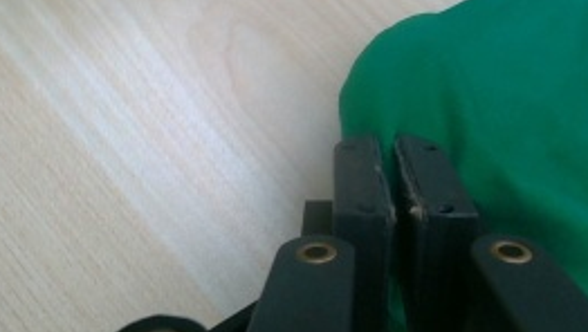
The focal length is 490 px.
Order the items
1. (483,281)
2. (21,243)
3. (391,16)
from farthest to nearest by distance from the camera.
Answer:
(391,16) → (21,243) → (483,281)

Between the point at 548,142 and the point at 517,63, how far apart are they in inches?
1.41

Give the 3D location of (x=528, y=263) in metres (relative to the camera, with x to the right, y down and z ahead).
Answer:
(0.032, 0.013, 0.065)

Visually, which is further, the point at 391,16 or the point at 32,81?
the point at 391,16

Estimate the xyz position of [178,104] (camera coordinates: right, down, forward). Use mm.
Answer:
(-39, -21, 170)

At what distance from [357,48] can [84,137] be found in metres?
0.104

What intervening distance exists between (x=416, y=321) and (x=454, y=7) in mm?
169

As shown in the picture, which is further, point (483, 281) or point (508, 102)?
point (508, 102)

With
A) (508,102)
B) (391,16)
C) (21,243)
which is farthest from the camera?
(391,16)

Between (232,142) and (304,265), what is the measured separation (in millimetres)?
106

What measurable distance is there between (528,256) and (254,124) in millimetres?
118

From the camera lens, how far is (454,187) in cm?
8.0

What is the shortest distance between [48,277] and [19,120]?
5.0cm

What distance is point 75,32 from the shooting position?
172 millimetres

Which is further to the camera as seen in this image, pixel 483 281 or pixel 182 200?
pixel 182 200

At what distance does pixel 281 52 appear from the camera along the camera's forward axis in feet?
0.604

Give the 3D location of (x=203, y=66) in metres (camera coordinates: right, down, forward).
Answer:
(-0.032, -0.036, 0.176)

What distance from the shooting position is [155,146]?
163 millimetres

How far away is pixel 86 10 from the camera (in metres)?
0.176

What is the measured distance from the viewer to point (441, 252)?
0.243ft

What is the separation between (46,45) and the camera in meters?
0.169

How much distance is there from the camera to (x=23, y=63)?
16.5cm

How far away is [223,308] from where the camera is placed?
0.490ft
